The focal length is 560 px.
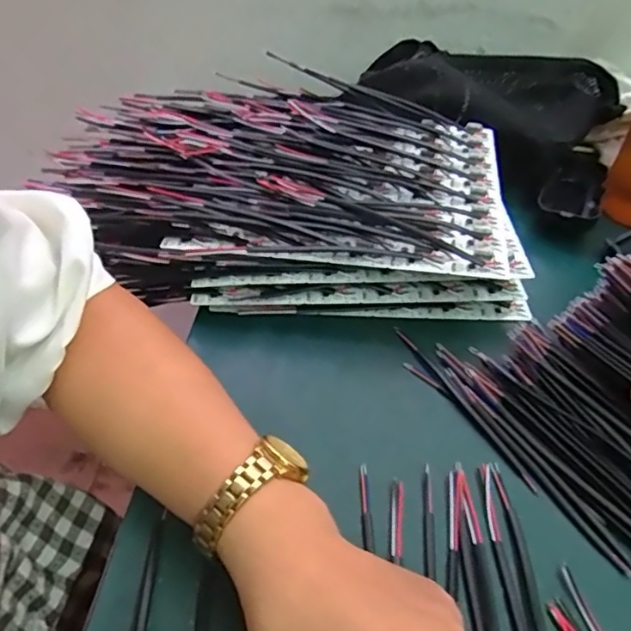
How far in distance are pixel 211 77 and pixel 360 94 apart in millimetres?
198

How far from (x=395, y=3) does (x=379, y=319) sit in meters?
0.365

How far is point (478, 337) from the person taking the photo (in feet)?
1.299

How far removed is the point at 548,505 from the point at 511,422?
0.052 m

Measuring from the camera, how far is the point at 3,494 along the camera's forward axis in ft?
0.990

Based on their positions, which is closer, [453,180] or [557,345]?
[557,345]

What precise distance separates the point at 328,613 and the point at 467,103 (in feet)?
1.497

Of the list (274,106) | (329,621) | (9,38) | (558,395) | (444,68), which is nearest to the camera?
(329,621)

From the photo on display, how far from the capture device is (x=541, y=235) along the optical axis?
505mm

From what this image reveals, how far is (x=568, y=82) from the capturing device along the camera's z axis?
1.775ft

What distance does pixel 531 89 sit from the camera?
0.557 m

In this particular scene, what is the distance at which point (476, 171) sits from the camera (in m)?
0.451

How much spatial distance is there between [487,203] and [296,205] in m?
0.146

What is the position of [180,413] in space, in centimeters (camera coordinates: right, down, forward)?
(-6.7, 4.8, 27.6)

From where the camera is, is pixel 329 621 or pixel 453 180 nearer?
pixel 329 621

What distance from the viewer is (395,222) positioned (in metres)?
0.390

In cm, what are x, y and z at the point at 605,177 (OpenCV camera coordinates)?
(27.4, -13.0, 52.9)

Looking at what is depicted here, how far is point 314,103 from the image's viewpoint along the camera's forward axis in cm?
48.5

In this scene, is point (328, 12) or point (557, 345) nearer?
point (557, 345)

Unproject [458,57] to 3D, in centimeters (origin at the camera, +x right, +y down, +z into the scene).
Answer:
(14.0, -25.2, 54.7)

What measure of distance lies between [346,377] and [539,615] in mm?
171

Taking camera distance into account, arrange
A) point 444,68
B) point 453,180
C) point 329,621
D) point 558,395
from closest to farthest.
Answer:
point 329,621
point 558,395
point 453,180
point 444,68

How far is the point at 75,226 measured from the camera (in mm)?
314
